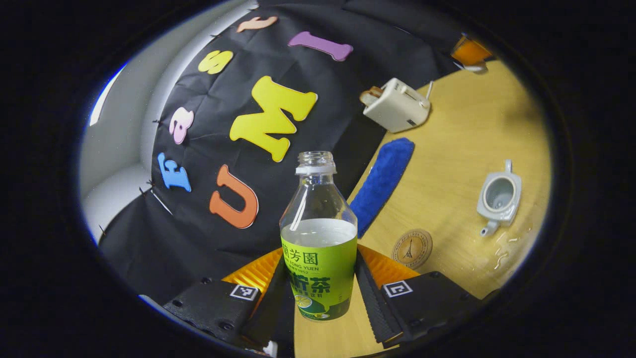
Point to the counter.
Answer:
(461, 134)

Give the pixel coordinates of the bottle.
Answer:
[319, 248]

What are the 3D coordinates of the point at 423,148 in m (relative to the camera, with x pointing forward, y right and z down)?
(0.353, 0.290, -0.100)

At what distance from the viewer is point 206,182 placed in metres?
0.603

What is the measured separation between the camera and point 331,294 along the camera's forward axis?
87 millimetres

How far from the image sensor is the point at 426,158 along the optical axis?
333mm

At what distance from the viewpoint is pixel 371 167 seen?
21.16 inches

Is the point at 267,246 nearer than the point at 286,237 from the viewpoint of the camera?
No

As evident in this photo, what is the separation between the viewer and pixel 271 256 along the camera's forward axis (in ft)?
0.361

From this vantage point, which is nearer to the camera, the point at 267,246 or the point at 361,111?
the point at 361,111

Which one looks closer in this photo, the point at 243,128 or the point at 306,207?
the point at 306,207

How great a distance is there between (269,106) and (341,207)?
550 millimetres

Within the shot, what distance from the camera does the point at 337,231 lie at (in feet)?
0.305

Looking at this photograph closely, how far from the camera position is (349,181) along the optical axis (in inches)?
22.37

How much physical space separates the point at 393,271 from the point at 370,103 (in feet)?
1.714

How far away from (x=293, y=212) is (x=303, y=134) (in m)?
0.471

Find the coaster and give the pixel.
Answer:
(411, 248)

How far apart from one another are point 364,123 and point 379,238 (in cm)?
43.0

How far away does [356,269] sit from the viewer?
0.342ft

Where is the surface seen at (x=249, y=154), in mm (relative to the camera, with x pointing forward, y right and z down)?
(551, -258, -115)

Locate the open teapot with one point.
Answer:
(499,197)
